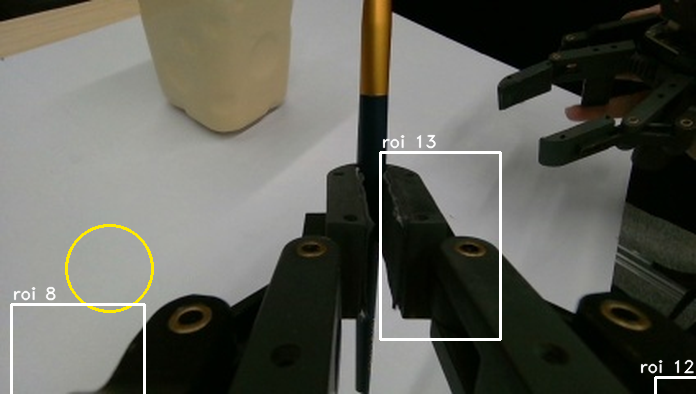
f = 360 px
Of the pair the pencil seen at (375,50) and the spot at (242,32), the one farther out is the spot at (242,32).
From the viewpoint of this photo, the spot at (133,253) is 21 cm away.
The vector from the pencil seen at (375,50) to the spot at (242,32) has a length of 17 cm.
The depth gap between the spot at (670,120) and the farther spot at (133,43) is 14 cm.
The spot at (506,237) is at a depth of 27 cm.
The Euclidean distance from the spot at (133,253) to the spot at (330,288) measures 20 cm.
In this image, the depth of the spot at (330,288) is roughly 6 cm.
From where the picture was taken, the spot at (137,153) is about 26 cm away.
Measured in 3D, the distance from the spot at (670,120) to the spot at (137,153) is 35 cm.
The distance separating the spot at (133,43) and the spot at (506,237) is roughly 38 cm.
